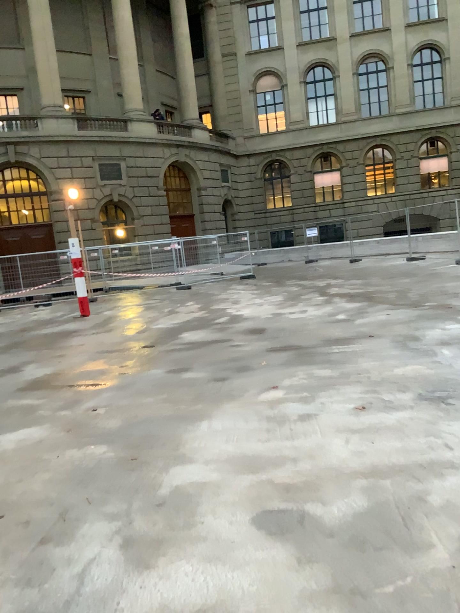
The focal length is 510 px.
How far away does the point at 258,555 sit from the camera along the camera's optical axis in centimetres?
207

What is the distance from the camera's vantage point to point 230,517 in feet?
7.79

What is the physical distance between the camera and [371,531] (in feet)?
7.03

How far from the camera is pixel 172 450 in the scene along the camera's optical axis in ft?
10.6

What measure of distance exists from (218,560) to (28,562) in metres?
0.83

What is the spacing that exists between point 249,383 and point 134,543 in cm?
255

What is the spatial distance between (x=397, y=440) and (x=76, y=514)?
1837 mm

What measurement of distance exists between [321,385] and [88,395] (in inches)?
85.4

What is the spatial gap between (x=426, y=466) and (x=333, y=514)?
66 centimetres

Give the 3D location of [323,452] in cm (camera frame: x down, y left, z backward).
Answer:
(89, -55, -297)

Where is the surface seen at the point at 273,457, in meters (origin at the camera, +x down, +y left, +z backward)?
(0.92, -0.26, -2.98)

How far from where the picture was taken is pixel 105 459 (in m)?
3.19

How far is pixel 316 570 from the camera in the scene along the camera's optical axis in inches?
76.5

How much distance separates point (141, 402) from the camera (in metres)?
4.41

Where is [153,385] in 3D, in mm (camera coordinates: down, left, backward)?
(830, 731, -4930)

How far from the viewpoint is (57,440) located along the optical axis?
143 inches

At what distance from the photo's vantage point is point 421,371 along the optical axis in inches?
177
